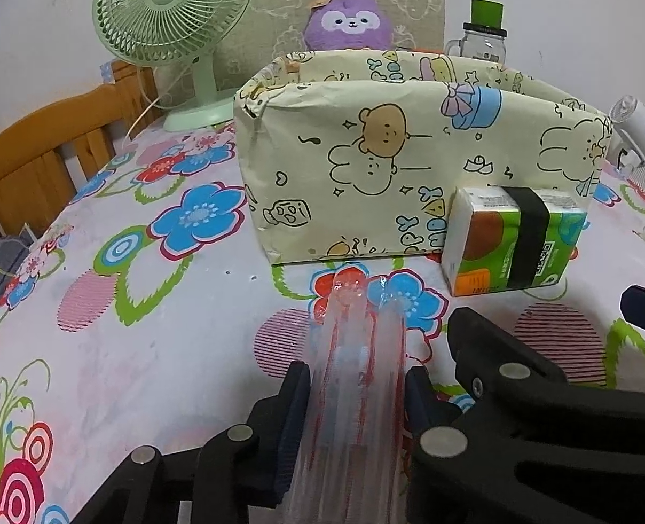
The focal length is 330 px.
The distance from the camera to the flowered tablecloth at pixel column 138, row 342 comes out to 6.1 inches.
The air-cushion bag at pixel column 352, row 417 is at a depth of 3.7 inches.
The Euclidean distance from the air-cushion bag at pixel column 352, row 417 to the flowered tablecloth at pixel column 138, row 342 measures 4.9 inches.
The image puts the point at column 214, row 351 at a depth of 5.8 inches.
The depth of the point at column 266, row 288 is 6.9 inches.
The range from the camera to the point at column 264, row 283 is 7.0 inches.
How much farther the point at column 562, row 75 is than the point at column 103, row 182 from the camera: 6.8 inches.
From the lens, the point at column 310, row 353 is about 5.3 inches away.
